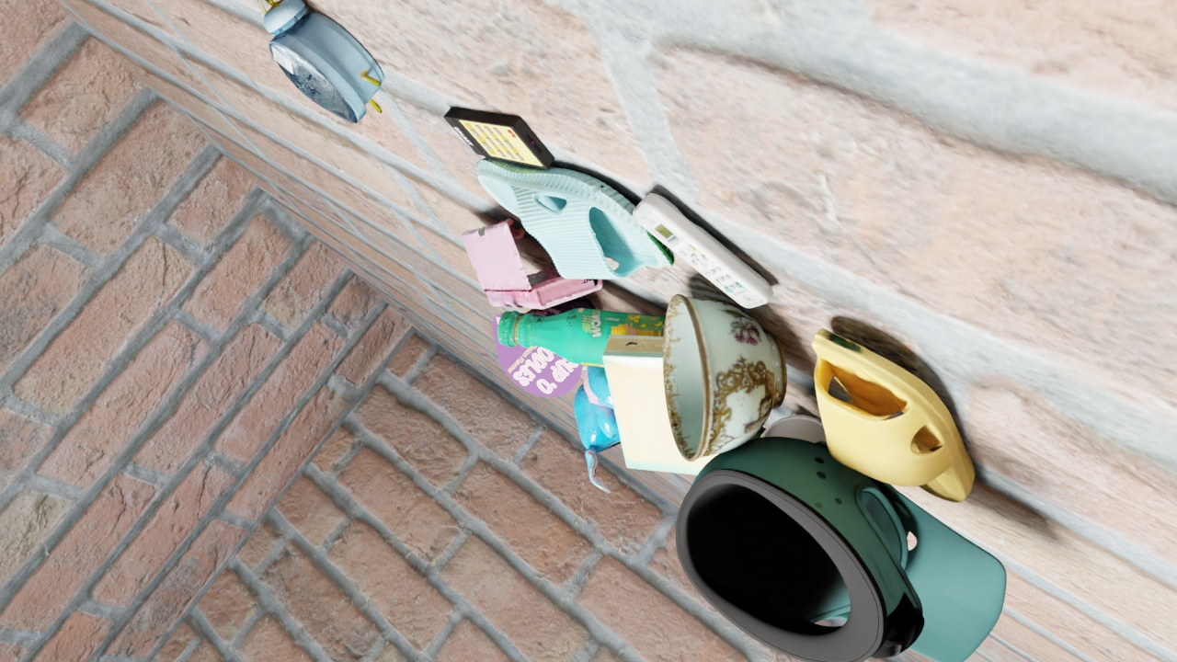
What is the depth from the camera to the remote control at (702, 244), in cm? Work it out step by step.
Opposite edges: (640, 201), (766, 304)
Real size across the view ≈ 13.6 cm
Apparent size = √((766 − 640)² + (304 − 201)²) = 163 px
Focal length ≈ 840 px
Depth = focal length × real size / apparent size = 840 × 13.6 / 163 = 70.1 cm
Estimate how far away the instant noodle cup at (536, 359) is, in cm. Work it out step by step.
Opposite edges: (558, 305), (558, 397)
Real size across the view ≈ 12.3 cm
Apparent size = 397 − 305 = 92 px
Depth = focal length × real size / apparent size = 840 × 12.3 / 92 = 112.3 cm
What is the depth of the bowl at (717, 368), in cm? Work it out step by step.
Opposite edges: (697, 298), (697, 460)
Real size across the view ≈ 15.5 cm
Apparent size = 460 − 298 = 162 px
Depth = focal length × real size / apparent size = 840 × 15.5 / 162 = 80.4 cm
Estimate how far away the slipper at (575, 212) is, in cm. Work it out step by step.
Opposite edges: (479, 161), (673, 261)
Real size across the view ≈ 21.5 cm
Apparent size = √((673 − 479)² + (261 − 161)²) = 218 px
Depth = focal length × real size / apparent size = 840 × 21.5 / 218 = 82.8 cm
